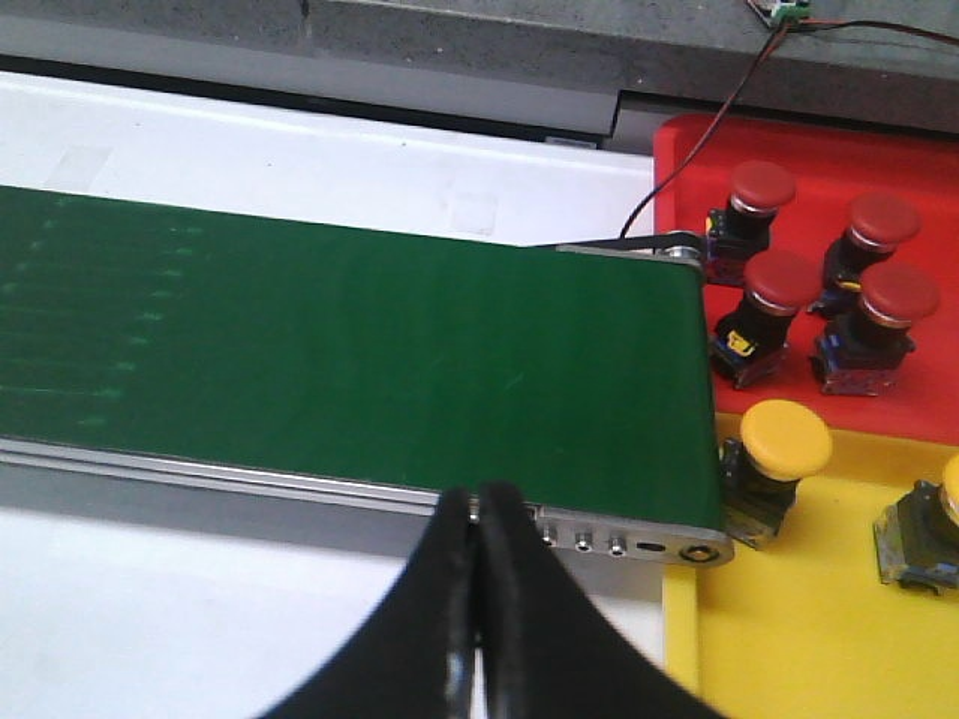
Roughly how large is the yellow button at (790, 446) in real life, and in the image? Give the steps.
True span ≈ 3.6 cm
Edge pixels: (767, 400), (805, 475)
Span in pixels = √((805 − 767)² + (475 − 400)²) = 84 px
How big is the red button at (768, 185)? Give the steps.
True span ≈ 3.5 cm
Edge pixels: (731, 185), (794, 185)
Span in pixels = 794 − 731 = 63 px
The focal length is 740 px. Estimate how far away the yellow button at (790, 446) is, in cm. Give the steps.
Depth = focal length × true span / span in pixels = 740 × 3.6 / 84 = 31.7 cm
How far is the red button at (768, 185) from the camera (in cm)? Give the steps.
Depth = focal length × true span / span in pixels = 740 × 3.5 / 63 = 41.1 cm
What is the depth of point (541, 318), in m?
0.36
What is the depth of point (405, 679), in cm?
6.6
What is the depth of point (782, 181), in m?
0.42
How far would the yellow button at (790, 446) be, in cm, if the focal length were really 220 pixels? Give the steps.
Depth = focal length × true span / span in pixels = 220 × 3.6 / 84 = 9.4 cm
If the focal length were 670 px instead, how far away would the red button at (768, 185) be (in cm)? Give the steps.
Depth = focal length × true span / span in pixels = 670 × 3.5 / 63 = 37.2 cm
